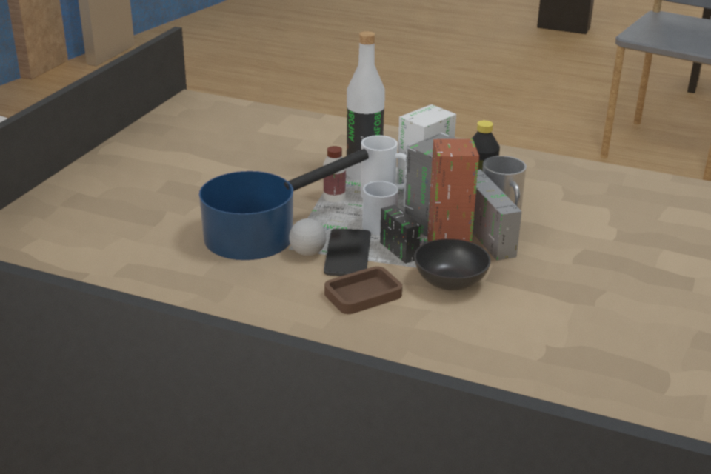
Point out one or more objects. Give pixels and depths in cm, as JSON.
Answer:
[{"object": "tray", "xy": [363, 289], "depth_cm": 165.0}, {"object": "bottle", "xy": [335, 180], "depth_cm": 190.3}]

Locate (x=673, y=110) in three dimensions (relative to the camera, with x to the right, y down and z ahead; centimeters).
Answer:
(132.2, -52.5, 403.5)

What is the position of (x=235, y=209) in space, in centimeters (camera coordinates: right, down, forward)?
(-22.9, -5.3, 185.8)

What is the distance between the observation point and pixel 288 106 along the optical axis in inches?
158.21

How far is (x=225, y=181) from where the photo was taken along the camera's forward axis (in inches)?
71.69

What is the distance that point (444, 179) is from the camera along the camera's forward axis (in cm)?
166.4

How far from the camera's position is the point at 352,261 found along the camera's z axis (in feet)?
5.64

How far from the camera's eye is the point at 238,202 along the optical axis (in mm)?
1853

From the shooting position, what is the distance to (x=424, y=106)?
4039 mm

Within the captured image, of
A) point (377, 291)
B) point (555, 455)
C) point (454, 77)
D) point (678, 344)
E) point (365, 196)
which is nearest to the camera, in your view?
point (555, 455)

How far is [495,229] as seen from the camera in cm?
172.8

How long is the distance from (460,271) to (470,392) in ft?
2.16

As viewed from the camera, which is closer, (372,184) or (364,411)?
(364,411)

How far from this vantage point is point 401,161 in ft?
6.36

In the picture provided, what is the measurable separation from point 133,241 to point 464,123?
7.602 ft

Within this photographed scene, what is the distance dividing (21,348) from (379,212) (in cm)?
71.7

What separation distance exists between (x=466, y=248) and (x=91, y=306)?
72.2cm

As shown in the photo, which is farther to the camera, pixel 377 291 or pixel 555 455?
pixel 377 291
